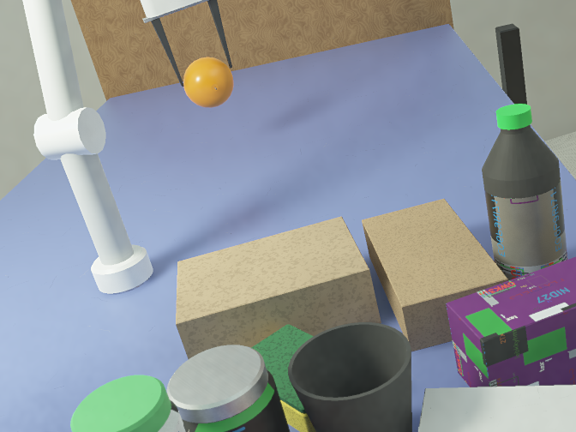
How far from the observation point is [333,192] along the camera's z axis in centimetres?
101.9

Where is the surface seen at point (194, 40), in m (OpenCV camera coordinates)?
(-0.251, -0.469, 1.934)

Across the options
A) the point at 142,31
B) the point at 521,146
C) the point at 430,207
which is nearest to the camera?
the point at 521,146

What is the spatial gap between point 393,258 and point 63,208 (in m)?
0.73

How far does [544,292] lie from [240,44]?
1.51 metres

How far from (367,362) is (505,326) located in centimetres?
10.8

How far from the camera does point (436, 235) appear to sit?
0.72 meters

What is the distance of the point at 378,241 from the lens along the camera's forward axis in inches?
29.17

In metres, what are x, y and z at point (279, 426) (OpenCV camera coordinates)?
(-0.005, 0.144, 0.490)

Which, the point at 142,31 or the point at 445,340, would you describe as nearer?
the point at 445,340

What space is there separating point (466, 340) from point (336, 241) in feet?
0.72

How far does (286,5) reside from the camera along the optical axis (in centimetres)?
187.9

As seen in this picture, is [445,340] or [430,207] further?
[430,207]

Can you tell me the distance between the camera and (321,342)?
0.55 m

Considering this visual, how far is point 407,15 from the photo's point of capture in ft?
6.13

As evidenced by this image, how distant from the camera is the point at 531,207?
0.63 m

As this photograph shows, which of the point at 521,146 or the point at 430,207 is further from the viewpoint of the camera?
the point at 430,207

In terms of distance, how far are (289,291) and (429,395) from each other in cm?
19.2

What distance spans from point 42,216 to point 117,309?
0.44 metres

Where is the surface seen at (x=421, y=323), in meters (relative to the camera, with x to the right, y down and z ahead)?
(0.118, 0.095, 0.628)

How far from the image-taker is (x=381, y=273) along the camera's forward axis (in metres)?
0.72

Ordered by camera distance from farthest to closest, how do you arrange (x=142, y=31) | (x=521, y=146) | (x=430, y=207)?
(x=142, y=31), (x=430, y=207), (x=521, y=146)

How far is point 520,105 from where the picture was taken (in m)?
0.63
